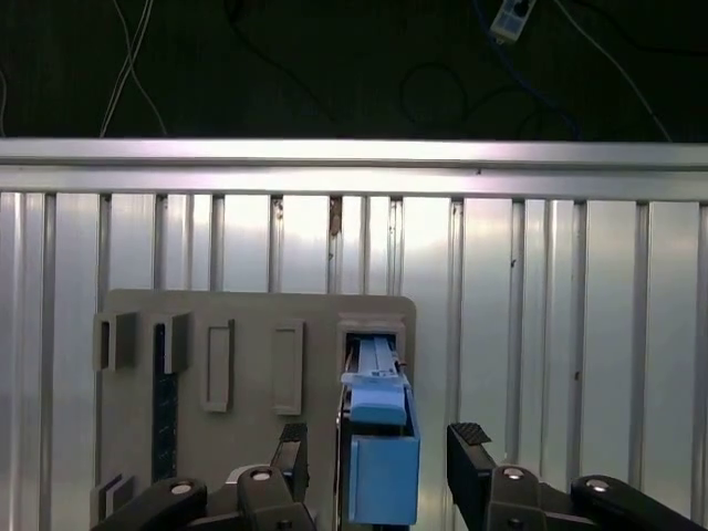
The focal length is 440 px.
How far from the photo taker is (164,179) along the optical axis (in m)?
0.298

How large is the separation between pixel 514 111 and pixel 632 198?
93.4 centimetres

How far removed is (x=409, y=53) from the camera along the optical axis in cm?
112.0

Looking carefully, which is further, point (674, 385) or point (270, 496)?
point (674, 385)

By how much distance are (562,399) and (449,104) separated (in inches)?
38.70

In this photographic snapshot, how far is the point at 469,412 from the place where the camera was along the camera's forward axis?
11.28 inches

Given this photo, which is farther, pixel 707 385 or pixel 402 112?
pixel 402 112

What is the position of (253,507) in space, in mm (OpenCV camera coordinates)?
(-21, 52, 95)

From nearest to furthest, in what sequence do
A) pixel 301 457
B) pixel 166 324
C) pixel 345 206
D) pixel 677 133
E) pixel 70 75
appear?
pixel 301 457 → pixel 166 324 → pixel 345 206 → pixel 677 133 → pixel 70 75

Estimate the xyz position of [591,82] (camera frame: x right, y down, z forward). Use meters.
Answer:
(0.607, -0.476, 1.099)

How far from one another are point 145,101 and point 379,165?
1.107m

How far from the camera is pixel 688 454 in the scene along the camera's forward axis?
0.280m

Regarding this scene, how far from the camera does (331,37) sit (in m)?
1.130

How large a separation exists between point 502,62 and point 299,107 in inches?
20.95

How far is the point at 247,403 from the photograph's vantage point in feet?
0.935

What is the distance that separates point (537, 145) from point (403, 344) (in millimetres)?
156

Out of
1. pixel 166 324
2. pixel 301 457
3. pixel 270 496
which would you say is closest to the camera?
pixel 270 496

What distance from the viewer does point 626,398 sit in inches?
11.13

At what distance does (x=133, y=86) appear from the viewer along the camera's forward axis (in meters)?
1.163

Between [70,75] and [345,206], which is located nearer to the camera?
[345,206]

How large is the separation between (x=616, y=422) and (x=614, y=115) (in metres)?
1.072

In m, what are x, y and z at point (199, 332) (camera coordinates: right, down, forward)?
(-0.099, 0.040, 0.285)

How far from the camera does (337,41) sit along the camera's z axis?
112.9 cm
